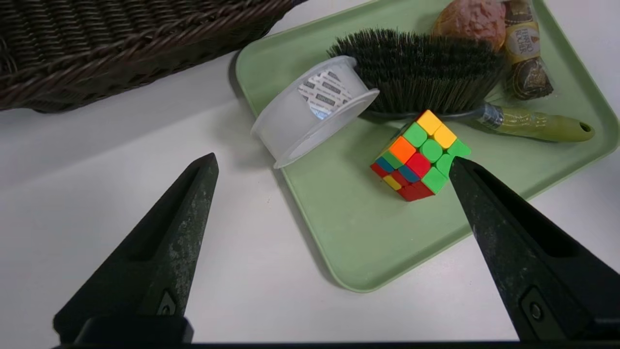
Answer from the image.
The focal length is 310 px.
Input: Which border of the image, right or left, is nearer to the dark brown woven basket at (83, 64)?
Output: Left
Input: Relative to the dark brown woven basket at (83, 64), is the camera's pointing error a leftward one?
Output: No
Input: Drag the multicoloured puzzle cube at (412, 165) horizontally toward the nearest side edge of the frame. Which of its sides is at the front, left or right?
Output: Right
